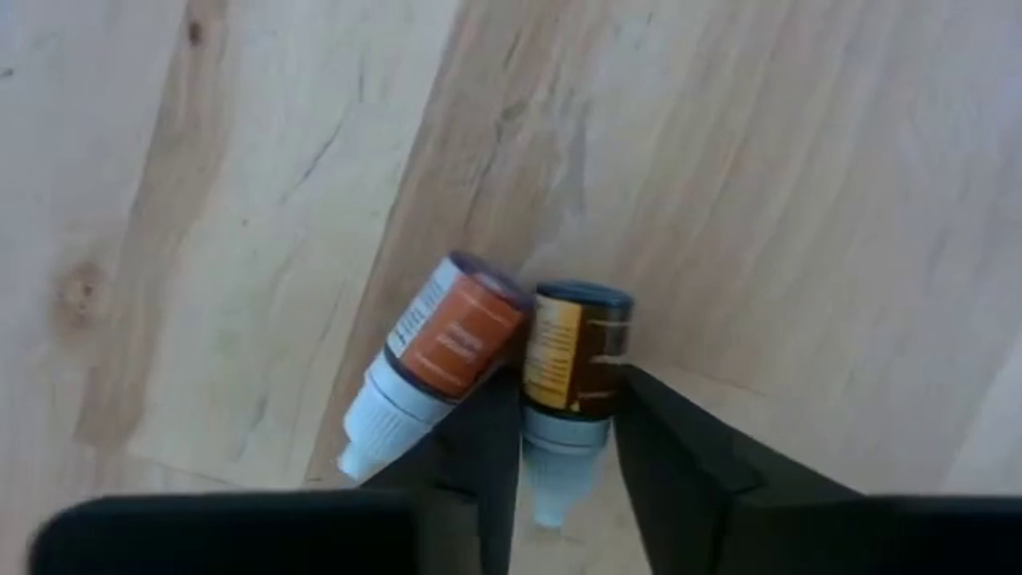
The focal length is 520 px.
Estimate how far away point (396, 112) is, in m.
0.100
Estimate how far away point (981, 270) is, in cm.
11.2
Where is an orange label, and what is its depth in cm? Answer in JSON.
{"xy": [459, 336], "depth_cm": 8.9}
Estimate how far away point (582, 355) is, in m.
0.089
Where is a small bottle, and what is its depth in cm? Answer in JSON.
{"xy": [572, 382], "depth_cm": 9.0}
